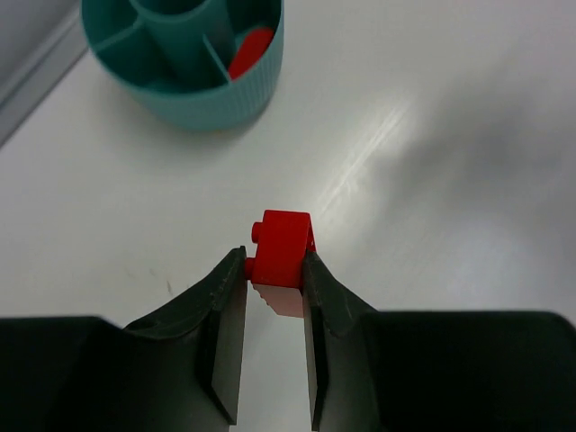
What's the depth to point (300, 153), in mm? 338 mm
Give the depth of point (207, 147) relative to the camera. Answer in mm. 338 mm
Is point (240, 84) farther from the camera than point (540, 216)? nope
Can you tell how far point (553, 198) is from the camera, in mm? 334 mm
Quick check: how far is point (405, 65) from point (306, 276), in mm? 312 mm
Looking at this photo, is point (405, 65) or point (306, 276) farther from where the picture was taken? point (405, 65)
